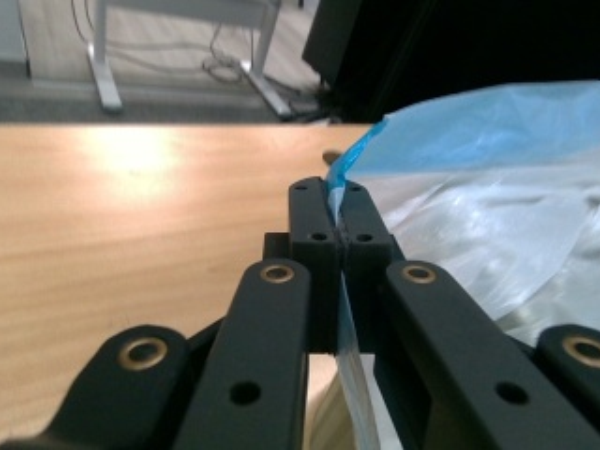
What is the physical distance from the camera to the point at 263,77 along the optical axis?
2.10 metres

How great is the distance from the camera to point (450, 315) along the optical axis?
0.07 meters

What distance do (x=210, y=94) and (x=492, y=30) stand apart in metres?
1.17

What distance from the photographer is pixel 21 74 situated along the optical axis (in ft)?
4.79

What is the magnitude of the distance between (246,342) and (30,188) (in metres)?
0.35

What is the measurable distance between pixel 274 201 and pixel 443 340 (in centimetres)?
36.7

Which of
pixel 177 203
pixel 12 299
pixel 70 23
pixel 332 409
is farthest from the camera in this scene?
pixel 70 23

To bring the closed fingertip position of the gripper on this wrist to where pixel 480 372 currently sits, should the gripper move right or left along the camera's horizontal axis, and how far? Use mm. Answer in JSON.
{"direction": "right", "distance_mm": 21}

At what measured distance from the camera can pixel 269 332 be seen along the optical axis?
0.204 feet

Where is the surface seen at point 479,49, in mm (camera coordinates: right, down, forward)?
(629, -617, 1422)

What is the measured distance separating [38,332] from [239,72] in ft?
6.79

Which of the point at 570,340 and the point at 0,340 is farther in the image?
the point at 0,340

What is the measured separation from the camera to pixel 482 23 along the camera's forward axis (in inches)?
55.00

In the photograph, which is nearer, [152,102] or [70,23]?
[152,102]

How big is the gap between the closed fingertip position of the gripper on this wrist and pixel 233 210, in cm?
29.1

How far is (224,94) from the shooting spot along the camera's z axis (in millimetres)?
1900

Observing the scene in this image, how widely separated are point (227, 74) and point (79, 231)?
1935 millimetres

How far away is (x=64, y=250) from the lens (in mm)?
300

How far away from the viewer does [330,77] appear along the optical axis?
6.348 feet

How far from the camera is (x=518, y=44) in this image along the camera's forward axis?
4.244 feet

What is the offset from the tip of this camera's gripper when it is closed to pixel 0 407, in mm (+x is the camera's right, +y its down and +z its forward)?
(-166, 103, 109)

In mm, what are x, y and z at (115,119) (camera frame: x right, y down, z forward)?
(-682, -391, 1495)

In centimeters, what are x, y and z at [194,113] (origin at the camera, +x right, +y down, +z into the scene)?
(-44.4, -46.8, 170.2)

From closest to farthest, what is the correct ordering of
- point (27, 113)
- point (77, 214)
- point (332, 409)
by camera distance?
point (332, 409), point (77, 214), point (27, 113)

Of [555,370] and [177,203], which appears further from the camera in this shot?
[177,203]

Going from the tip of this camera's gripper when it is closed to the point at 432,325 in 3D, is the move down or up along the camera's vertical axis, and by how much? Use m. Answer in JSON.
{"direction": "down", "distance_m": 0.020}

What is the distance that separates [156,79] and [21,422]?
182.4cm
